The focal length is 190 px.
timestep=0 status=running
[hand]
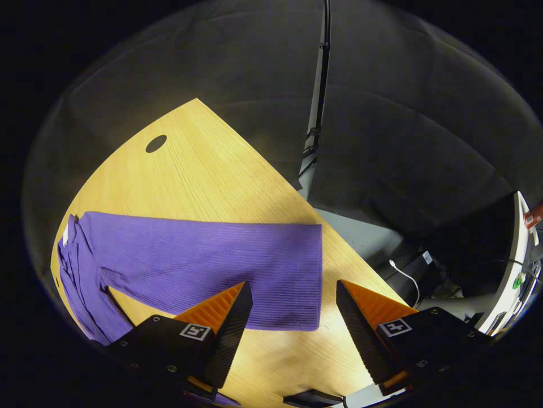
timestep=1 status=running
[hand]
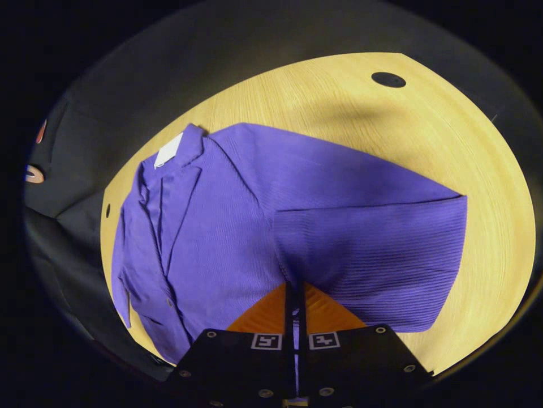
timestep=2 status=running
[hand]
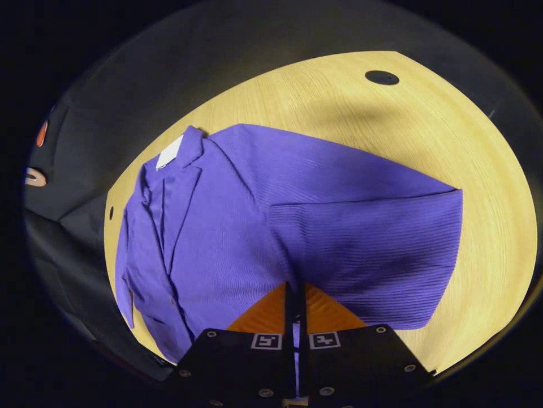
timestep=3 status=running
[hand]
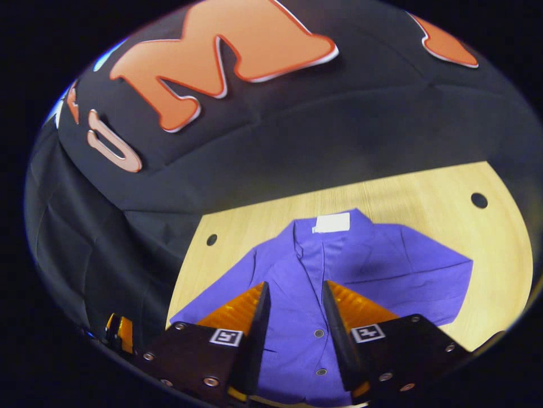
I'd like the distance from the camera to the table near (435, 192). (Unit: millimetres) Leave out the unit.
326

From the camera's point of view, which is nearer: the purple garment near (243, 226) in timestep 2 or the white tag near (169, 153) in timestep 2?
purple garment

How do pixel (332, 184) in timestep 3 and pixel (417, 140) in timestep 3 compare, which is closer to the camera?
pixel (417, 140) in timestep 3

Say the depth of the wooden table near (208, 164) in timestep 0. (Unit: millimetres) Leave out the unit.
262

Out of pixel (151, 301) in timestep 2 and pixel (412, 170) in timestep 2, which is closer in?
pixel (412, 170) in timestep 2

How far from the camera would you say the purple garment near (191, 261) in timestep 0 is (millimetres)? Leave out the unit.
191

